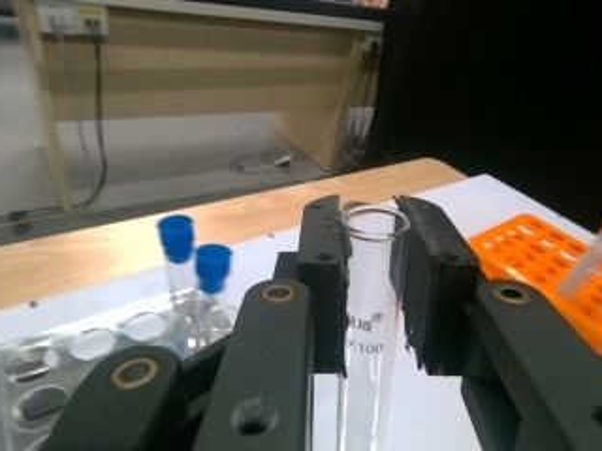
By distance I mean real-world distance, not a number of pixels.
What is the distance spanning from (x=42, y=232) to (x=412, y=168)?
4.180 ft

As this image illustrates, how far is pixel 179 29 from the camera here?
4.422 feet

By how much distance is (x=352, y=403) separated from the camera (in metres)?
0.11

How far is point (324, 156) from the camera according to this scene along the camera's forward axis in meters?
2.03

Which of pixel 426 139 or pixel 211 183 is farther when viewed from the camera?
pixel 211 183

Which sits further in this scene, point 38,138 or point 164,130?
point 164,130

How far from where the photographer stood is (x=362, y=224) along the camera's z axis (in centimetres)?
9.9

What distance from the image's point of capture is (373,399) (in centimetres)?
10.5

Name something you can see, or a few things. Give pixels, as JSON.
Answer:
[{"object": "clear glass tube", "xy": [365, 329]}]

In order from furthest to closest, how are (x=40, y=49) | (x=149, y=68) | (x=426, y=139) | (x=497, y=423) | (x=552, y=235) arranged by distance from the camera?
1. (x=426, y=139)
2. (x=149, y=68)
3. (x=40, y=49)
4. (x=552, y=235)
5. (x=497, y=423)

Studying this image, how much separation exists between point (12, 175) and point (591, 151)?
6.469ft

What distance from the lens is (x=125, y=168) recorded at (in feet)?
5.92

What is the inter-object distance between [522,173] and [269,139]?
4.593 ft

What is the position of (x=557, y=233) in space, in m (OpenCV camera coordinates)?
(0.266, 0.009, 0.404)

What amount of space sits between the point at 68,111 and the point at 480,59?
51.44 inches

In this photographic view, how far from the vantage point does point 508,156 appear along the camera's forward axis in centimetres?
121.4

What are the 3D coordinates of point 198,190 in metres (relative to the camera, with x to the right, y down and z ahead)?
(-0.424, -0.145, 1.733)

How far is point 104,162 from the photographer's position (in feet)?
5.05
